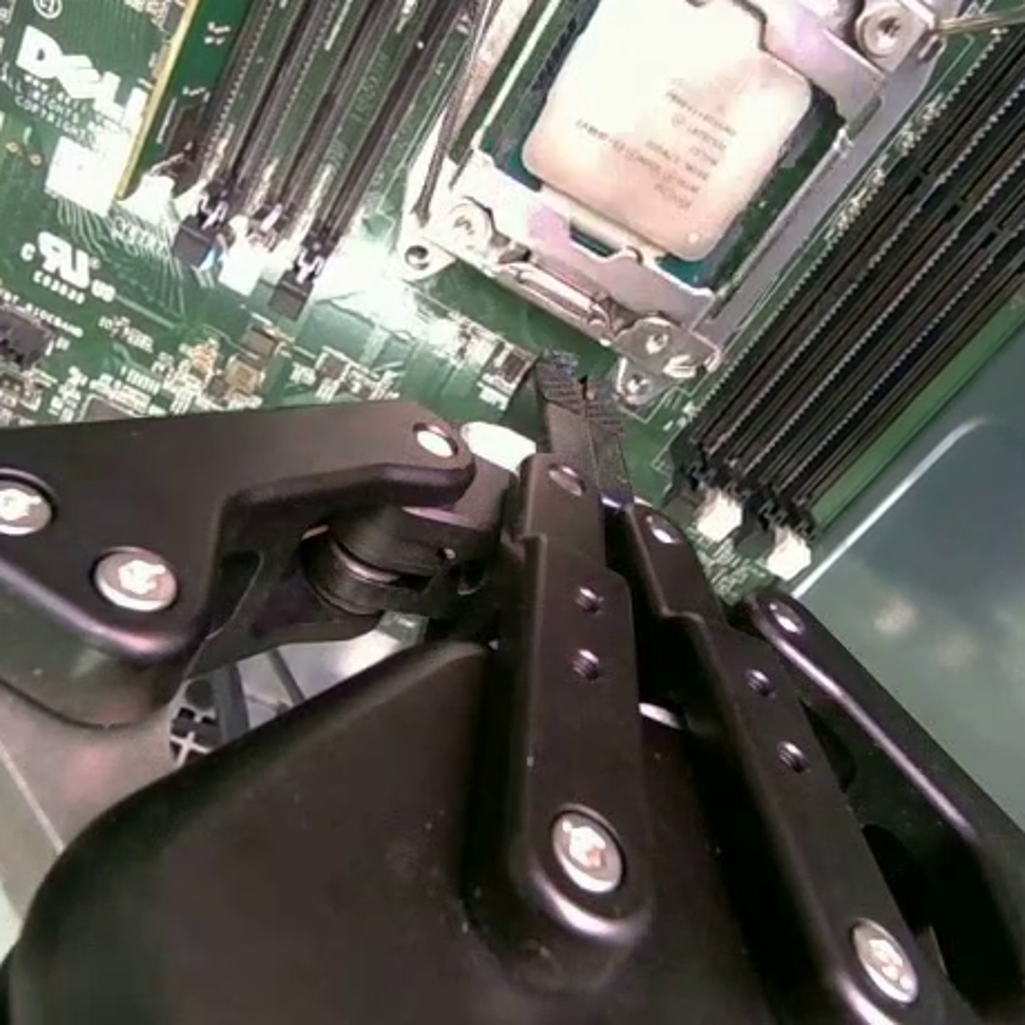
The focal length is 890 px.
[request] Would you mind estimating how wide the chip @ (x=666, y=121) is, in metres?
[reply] 0.04 m.
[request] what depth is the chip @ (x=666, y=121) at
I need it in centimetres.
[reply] 16 cm.
